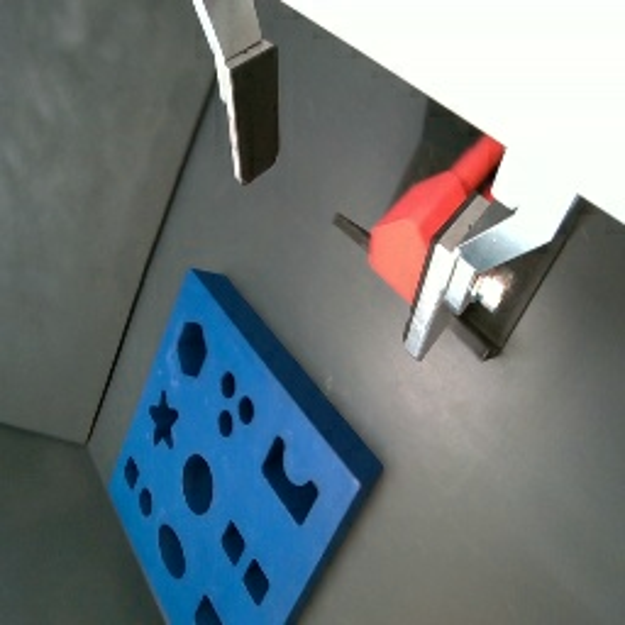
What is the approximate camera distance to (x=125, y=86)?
422 millimetres

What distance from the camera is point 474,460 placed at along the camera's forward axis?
284 millimetres

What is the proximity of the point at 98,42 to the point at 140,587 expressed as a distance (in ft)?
1.564

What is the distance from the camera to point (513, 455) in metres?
0.270

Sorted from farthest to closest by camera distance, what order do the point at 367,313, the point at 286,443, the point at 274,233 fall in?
the point at 274,233, the point at 367,313, the point at 286,443

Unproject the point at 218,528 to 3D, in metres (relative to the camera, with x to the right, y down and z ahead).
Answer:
(-0.080, 0.147, 0.350)

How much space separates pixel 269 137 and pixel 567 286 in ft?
0.732

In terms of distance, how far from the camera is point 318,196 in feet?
1.196

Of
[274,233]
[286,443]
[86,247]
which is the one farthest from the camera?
[86,247]

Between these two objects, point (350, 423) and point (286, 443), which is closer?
point (286, 443)

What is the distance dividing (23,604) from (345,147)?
49.5cm

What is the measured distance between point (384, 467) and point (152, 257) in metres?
0.351

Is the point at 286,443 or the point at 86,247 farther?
the point at 86,247

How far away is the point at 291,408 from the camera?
31.2cm

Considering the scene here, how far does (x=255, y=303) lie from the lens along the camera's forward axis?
0.401m

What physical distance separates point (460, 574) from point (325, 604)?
4.91 inches

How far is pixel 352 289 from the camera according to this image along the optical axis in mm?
342

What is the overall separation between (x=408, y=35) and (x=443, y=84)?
0.011 metres

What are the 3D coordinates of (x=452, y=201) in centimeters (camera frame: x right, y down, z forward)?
(8.5, -4.9, 22.0)

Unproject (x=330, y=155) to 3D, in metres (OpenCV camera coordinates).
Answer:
(0.024, -0.113, 0.359)

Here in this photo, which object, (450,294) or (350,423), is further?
(350,423)

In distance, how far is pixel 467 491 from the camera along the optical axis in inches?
11.25

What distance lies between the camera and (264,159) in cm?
15.4
